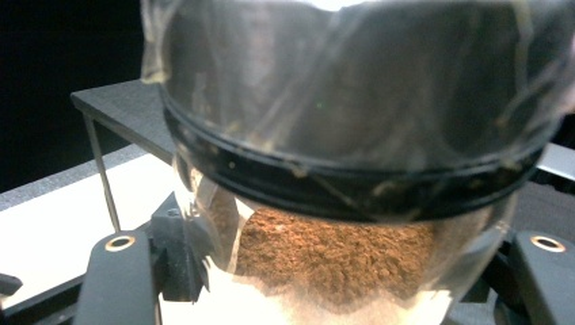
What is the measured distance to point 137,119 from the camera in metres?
0.291

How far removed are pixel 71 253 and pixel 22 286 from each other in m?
0.052

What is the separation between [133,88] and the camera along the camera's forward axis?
13.88 inches

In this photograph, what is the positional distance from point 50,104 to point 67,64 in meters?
0.075

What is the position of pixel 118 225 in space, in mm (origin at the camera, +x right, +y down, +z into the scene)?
(-232, 87, 404)

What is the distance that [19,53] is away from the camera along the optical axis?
455mm

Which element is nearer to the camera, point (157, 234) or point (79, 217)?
point (157, 234)

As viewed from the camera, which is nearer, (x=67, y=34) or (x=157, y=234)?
(x=157, y=234)

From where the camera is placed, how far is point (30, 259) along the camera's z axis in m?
0.351

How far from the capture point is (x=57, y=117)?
0.507 metres

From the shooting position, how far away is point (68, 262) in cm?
35.4

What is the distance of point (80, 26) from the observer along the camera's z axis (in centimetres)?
49.8

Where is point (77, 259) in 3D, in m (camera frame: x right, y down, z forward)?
(-0.255, 0.119, 0.357)

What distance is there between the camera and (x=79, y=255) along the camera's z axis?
1.189ft

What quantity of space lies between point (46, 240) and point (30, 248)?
17 millimetres

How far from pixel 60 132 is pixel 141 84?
267 millimetres

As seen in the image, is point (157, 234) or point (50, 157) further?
point (50, 157)

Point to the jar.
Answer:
(339, 257)
